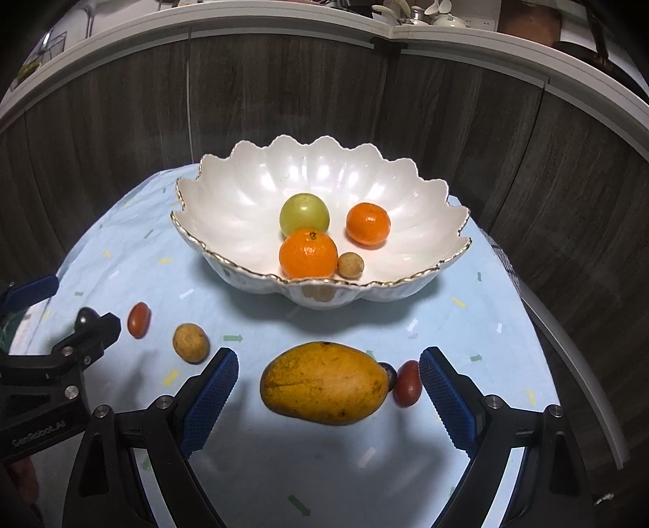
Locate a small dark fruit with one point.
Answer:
(390, 373)

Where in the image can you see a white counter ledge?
[283, 29]

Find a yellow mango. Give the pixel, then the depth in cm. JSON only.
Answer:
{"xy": [324, 382], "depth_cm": 12.7}

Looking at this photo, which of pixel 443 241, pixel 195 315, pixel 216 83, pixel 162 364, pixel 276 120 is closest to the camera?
pixel 162 364

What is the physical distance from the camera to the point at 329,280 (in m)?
0.126

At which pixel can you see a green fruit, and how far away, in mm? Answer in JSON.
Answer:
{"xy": [304, 213], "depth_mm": 216}

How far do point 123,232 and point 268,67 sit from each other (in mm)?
403

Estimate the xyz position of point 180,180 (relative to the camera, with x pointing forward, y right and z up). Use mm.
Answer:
(190, -137, 91)

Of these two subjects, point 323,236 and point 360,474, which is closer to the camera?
point 360,474

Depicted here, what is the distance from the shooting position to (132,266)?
0.202 meters

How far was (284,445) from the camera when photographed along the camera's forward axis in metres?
0.124

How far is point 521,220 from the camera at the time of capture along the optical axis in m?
0.310

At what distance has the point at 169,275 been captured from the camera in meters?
0.203

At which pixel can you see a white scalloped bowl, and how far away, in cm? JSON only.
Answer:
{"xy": [227, 202], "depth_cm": 26.0}

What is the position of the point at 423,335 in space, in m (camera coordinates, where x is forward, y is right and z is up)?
(0.191, 0.078, -0.046)

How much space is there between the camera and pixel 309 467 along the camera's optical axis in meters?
0.116

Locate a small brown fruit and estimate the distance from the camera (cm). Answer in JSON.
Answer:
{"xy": [350, 264], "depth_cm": 20.7}

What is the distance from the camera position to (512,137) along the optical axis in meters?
0.270

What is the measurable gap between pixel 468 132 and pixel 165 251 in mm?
500

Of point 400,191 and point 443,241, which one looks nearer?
point 443,241

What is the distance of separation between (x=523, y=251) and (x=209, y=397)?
452 mm

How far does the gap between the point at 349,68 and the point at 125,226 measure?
0.541m

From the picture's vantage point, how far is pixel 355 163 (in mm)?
323
